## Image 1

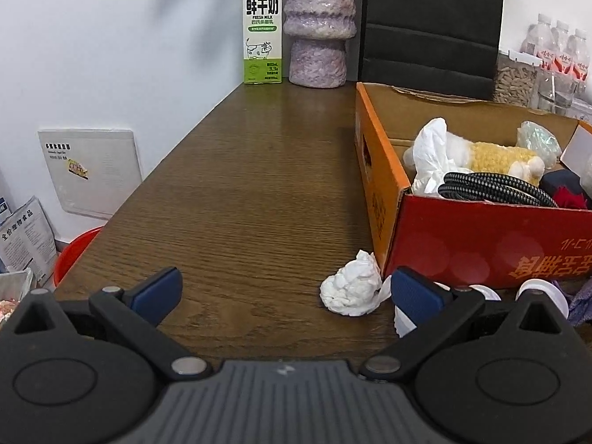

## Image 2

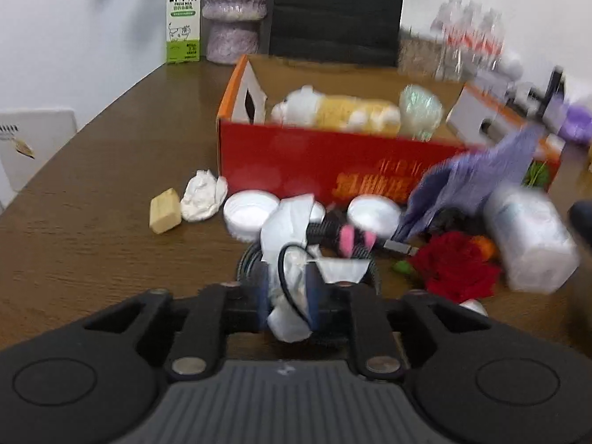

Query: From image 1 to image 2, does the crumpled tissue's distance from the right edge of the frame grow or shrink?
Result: Grow.
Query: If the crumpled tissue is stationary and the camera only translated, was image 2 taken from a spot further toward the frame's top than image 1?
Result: No.
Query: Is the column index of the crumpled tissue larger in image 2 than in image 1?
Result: No.
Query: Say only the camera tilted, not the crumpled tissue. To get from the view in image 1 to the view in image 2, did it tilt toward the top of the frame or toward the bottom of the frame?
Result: Toward the bottom of the frame.
